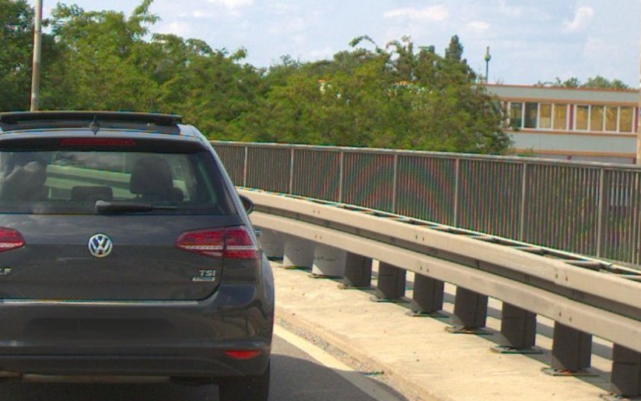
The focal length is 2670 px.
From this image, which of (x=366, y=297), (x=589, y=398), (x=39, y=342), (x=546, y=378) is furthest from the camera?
(x=366, y=297)

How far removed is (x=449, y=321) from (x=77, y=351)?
6770 mm

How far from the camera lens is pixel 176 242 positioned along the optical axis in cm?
1175

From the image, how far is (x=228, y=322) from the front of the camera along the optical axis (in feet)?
38.8

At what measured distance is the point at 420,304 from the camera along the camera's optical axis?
64.0 feet

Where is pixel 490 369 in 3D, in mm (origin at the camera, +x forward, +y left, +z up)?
(15161, -960, -950)

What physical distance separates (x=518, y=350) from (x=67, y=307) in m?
5.09

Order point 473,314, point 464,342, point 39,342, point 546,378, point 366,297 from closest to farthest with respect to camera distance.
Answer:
point 39,342 < point 546,378 < point 464,342 < point 473,314 < point 366,297

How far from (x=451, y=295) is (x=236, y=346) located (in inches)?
257

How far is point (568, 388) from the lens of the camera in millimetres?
14071

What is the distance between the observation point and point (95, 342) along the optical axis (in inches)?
461

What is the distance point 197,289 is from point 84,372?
63cm

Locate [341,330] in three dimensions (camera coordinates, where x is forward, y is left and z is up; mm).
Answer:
(17855, -139, -863)

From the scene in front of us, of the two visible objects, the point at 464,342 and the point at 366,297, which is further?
the point at 366,297

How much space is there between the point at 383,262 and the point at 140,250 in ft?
30.6

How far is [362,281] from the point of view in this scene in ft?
72.7

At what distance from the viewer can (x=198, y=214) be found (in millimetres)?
11953

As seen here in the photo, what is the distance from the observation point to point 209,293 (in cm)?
1179

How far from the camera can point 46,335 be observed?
38.4ft

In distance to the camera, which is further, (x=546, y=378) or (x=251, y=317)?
(x=546, y=378)

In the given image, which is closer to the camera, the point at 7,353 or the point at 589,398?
the point at 7,353

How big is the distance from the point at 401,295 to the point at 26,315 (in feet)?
26.7

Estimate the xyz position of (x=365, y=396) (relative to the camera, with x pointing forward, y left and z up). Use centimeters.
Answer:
(1433, -24, -104)
